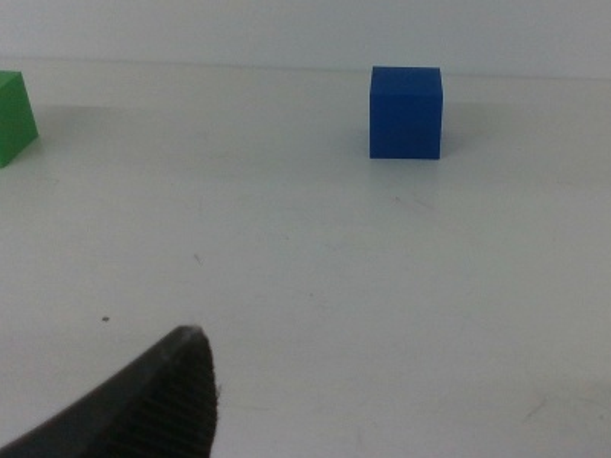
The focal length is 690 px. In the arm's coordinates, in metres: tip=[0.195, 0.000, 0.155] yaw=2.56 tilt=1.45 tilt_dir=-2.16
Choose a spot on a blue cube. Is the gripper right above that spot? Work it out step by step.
Blue cube: pixel (405, 87)
Where the gripper would land: below the picture
Error right in the picture ≈ 0.007 m
Error up in the picture ≈ 0.367 m
Picture right, in the arm's axes = (cos(yaw), sin(yaw)) = (cos(2.56), sin(2.56)) = (-0.836, 0.549)
Picture up, in the arm's axes = (-sin(yaw), cos(yaw)) = (-0.549, -0.836)
Move = error right · picture right + error up · picture up = 0.007 · (-0.836, 0.549) + 0.367 · (-0.549, -0.836) = (-0.207, -0.303) m
Target = tip + move = (0.195, 0.000) + (-0.207, -0.303) = (-0.012, -0.303) m
Length of the move = √((-0.207)² + (-0.303)²) = 0.367 m
Lined up (within 0.02 m)? 0.367 ≥ 0.02, so no
